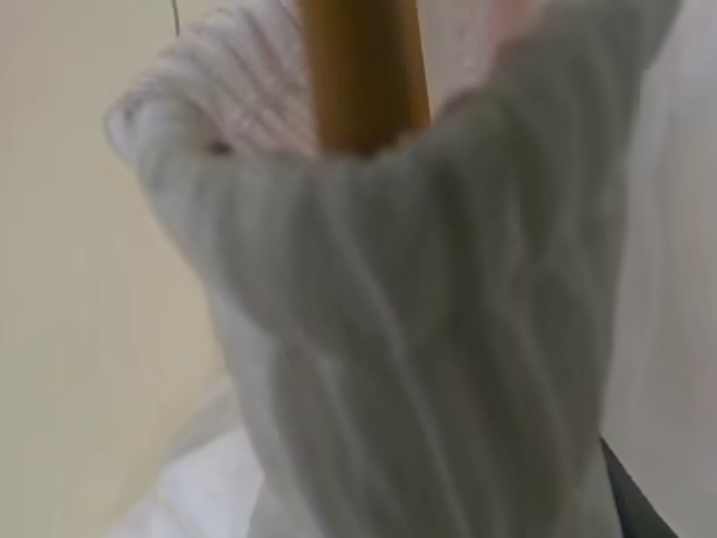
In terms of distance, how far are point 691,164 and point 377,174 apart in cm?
12.9

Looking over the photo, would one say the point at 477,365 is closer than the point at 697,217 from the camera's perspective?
Yes

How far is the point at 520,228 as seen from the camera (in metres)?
0.073

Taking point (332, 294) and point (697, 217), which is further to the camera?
point (697, 217)

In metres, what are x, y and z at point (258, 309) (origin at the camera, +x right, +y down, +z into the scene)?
(-0.009, 0.004, 0.069)

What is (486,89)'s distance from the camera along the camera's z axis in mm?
77

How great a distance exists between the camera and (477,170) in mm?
70

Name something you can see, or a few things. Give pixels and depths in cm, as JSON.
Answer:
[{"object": "bunched fabric", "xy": [418, 379], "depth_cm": 6.6}]

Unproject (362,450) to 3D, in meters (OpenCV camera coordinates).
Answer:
(0.000, 0.016, 0.066)

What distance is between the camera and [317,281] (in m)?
0.066

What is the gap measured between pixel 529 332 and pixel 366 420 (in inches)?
0.72

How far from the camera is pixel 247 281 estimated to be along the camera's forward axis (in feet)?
0.227

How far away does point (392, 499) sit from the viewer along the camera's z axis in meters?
0.065

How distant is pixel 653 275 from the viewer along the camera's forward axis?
0.172 metres

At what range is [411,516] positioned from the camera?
64 millimetres

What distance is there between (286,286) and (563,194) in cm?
3.1

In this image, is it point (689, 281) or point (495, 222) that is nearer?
point (495, 222)

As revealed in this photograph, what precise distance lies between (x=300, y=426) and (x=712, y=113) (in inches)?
5.59
